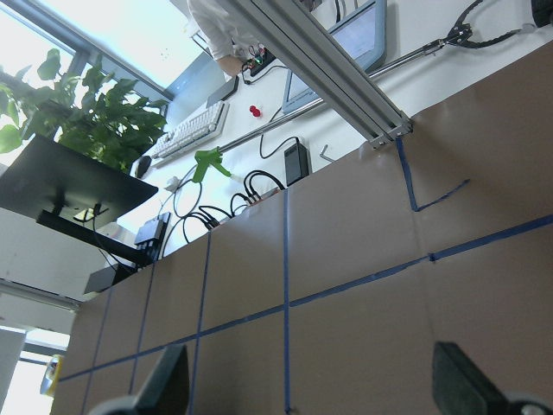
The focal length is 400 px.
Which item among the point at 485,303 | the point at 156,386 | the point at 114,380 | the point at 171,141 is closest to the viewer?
the point at 156,386

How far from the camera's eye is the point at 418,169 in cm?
57.9

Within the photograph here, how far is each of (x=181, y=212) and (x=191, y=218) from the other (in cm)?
10.8

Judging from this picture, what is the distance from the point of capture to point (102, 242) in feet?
3.887

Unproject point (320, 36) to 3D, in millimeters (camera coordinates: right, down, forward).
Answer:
(51, -208, 490)

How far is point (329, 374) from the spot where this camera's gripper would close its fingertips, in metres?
0.423

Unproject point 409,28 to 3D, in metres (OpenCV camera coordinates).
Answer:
(0.274, -0.374, 0.836)

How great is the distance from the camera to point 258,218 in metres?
0.811

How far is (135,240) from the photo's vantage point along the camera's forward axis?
4.419ft

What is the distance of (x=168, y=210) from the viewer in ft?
4.247

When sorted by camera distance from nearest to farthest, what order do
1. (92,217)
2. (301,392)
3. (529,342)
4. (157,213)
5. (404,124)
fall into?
(529,342)
(301,392)
(404,124)
(92,217)
(157,213)

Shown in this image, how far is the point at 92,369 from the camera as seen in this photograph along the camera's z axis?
42.15 inches

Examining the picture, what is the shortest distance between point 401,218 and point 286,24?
0.298 meters

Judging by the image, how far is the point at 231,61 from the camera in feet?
5.487

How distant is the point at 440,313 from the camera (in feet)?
1.549

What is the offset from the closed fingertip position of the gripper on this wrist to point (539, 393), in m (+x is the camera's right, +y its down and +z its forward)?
(0.234, 0.117, 0.214)

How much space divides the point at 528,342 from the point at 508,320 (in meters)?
0.028

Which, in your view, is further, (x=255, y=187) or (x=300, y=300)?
(x=255, y=187)

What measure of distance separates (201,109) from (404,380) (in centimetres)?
121.5

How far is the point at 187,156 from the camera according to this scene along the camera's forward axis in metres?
1.377

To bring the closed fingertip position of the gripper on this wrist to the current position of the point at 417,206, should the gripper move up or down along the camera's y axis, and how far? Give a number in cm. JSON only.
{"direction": "up", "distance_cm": 6.0}

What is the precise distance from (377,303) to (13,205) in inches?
43.67

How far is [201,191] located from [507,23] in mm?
842

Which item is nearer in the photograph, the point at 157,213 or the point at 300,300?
the point at 300,300

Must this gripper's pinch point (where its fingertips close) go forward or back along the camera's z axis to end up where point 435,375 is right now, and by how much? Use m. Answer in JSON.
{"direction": "back", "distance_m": 0.018}

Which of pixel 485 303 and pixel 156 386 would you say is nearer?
pixel 156 386

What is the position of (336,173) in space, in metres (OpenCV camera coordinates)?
(0.101, -0.060, 0.700)
